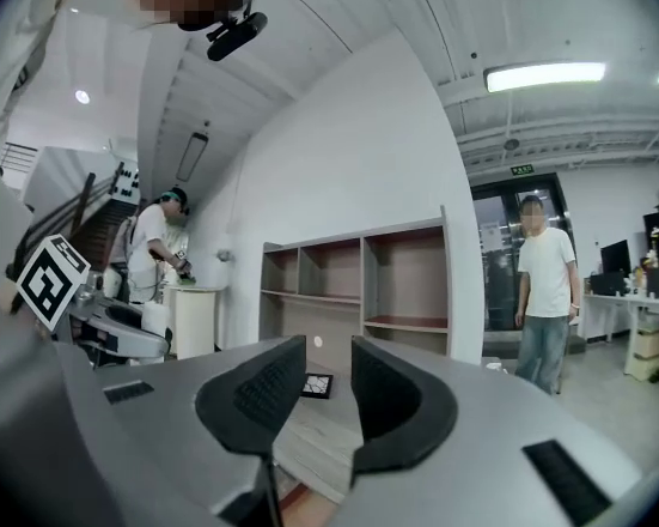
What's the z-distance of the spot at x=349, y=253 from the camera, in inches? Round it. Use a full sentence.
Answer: The camera sees the spot at x=349, y=253 at a depth of 30 inches.
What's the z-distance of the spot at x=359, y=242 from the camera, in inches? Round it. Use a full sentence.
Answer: The camera sees the spot at x=359, y=242 at a depth of 26 inches.
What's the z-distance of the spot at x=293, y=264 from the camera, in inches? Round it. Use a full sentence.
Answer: The camera sees the spot at x=293, y=264 at a depth of 39 inches.
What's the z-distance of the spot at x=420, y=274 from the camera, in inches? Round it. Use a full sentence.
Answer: The camera sees the spot at x=420, y=274 at a depth of 23 inches.
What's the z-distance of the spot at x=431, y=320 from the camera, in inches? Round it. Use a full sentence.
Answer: The camera sees the spot at x=431, y=320 at a depth of 20 inches.
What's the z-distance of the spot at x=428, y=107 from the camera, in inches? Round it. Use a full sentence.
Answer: The camera sees the spot at x=428, y=107 at a depth of 23 inches.
